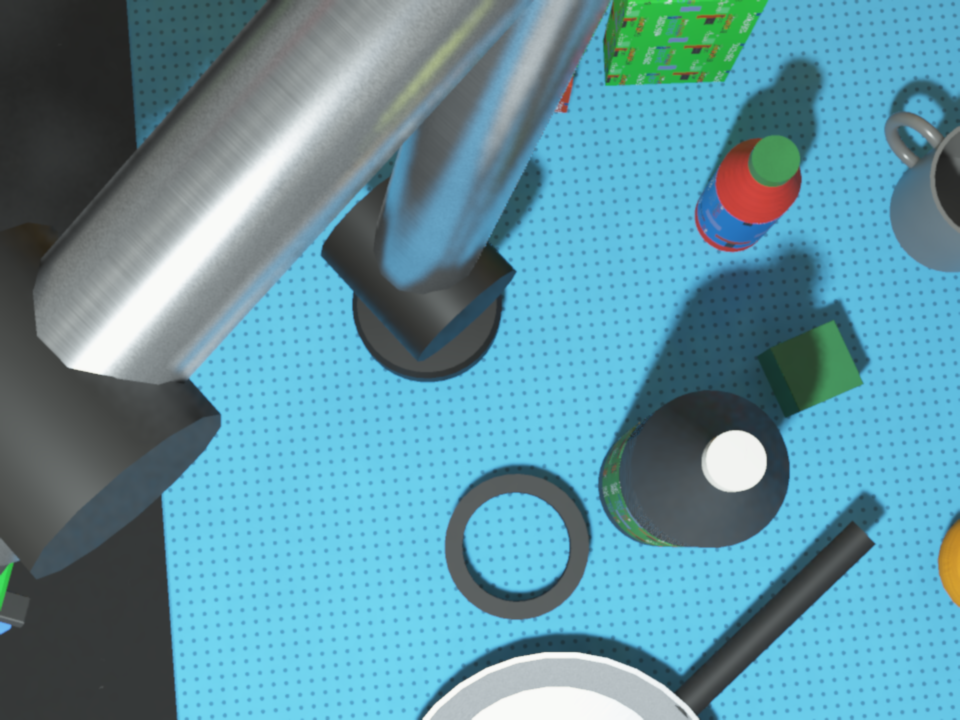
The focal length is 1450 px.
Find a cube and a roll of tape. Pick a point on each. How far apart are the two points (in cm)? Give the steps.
Cube: pixel (809, 369), depth ≈ 99.9 cm
Roll of tape: pixel (574, 555), depth ≈ 100.8 cm
Difference across the image ≈ 20.7 cm
Depth difference = 100.8 − 99.9 = 0.9 cm
Straight-line distance = √(difference across the image² + depth difference²) = √(20.7² + 0.9²) = 20.7 cm
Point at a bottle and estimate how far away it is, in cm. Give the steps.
Pixel: (749, 193)
Opposite edges: (718, 167), (780, 217)
Size in the image = √((780 − 718)² + (217 − 167)²) = 80 px
True size ≈ 5.2 cm
Depth = focal length × true size / size in the image = 1450 × 5.2 / 80 = 94.2 cm
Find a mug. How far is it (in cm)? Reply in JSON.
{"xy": [919, 198], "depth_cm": 99.3}
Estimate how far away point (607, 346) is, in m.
1.050
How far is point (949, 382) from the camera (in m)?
1.048
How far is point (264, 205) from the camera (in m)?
0.445
